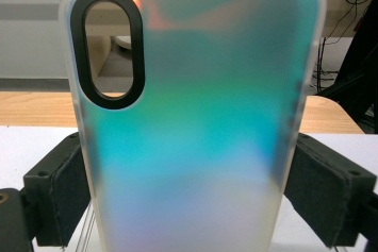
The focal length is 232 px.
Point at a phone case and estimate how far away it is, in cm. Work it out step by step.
Pixel: (191, 132)
Opposite edges: (78, 127), (298, 127)
Apparent size = 298 - 78 = 220 px
Real size ≈ 6.7 cm
Distance = focal length · real size / apparent size = 232 · 6.7 / 220 = 7.1 cm
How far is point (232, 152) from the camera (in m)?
0.074
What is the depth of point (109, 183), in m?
0.077
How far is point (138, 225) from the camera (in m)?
0.086
